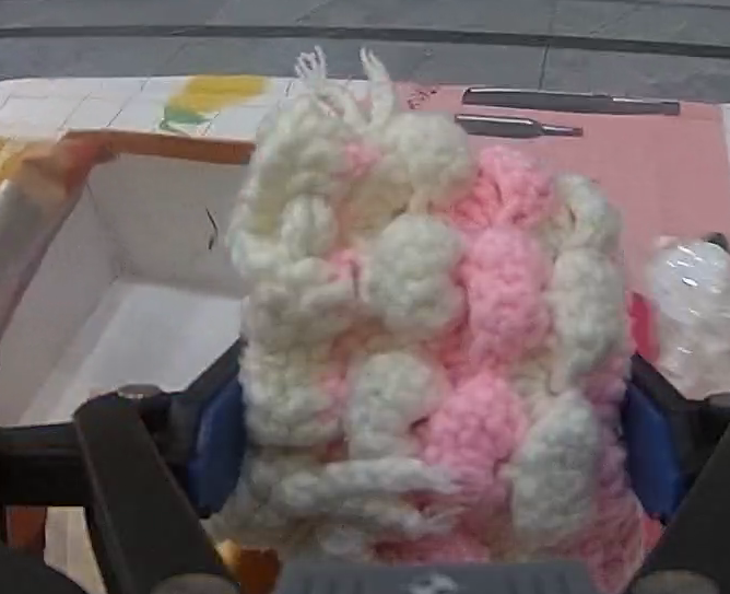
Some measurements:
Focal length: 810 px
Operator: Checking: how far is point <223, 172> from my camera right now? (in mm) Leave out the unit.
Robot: 438
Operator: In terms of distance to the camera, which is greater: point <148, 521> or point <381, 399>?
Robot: point <381, 399>
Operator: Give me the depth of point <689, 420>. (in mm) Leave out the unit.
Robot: 92
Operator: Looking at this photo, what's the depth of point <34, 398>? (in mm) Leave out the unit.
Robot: 451
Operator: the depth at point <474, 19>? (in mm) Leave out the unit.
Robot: 1620
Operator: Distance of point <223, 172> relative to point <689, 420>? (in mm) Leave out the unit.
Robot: 373
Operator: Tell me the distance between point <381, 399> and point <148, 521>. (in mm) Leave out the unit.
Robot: 39
